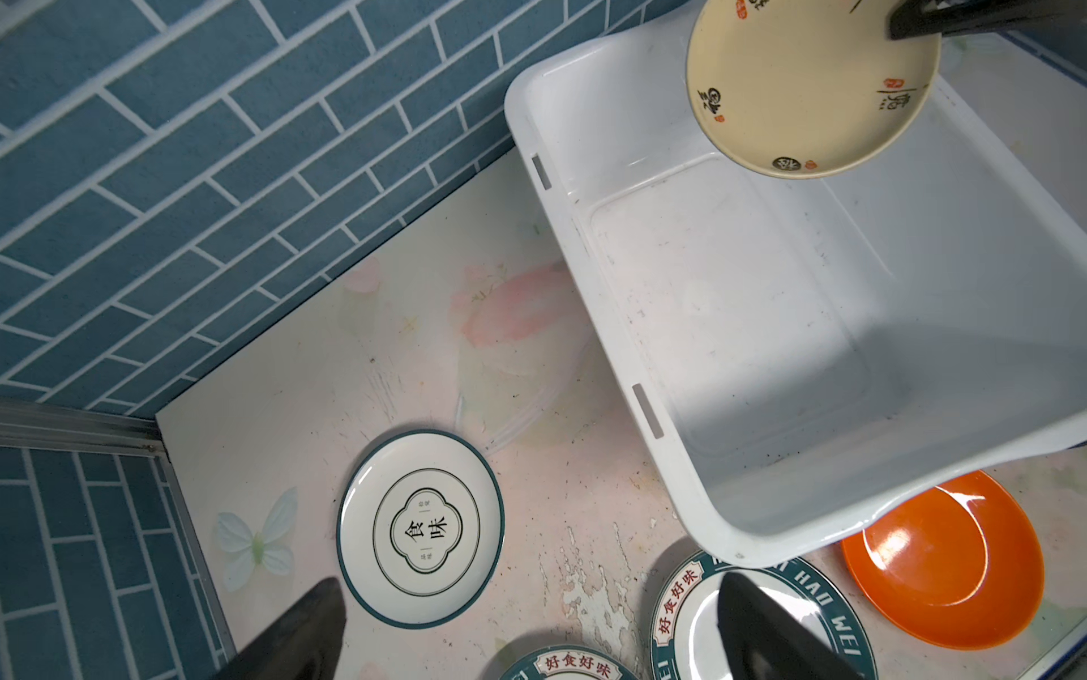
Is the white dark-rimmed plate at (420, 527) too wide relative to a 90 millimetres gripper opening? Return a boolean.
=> True
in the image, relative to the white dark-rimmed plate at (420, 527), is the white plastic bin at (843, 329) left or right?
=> Right
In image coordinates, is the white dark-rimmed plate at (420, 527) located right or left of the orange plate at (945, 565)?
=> Left
